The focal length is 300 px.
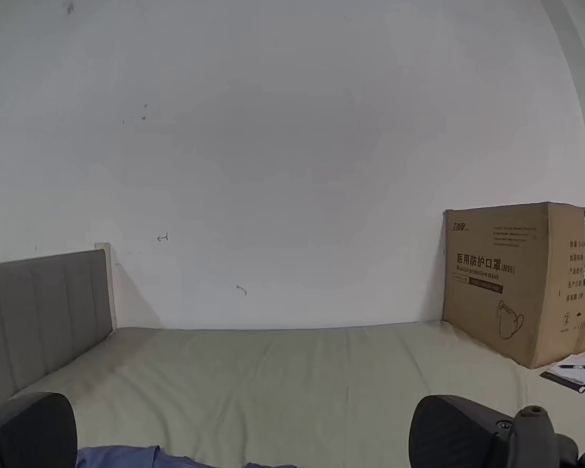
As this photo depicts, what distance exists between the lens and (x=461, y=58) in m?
1.27

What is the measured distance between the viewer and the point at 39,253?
1127 mm

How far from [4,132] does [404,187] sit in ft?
7.04

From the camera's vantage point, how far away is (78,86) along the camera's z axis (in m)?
1.14

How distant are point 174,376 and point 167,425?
0.805ft

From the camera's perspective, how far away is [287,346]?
3.321 ft

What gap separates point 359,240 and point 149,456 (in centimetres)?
108.1

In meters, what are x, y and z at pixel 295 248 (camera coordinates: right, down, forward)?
(0.014, 0.060, 1.237)

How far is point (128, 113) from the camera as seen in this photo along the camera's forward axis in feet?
3.84

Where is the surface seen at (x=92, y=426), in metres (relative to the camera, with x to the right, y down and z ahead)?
(-0.412, 0.412, 0.448)

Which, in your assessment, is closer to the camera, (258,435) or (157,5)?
(258,435)

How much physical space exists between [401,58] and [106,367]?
5.787 ft

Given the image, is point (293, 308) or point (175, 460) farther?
point (293, 308)

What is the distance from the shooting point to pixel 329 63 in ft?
4.05

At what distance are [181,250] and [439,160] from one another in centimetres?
122.8

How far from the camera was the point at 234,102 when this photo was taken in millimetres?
1209

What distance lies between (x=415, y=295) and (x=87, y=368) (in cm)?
132.8

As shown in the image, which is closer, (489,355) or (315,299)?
(489,355)

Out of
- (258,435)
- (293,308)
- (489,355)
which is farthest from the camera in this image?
(293,308)

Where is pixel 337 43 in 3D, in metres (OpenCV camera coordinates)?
(0.239, -0.891, 1.235)

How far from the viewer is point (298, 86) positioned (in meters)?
1.23

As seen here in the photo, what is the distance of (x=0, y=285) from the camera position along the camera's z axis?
0.50 m

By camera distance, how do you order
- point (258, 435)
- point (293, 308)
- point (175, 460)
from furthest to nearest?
point (293, 308) > point (258, 435) > point (175, 460)
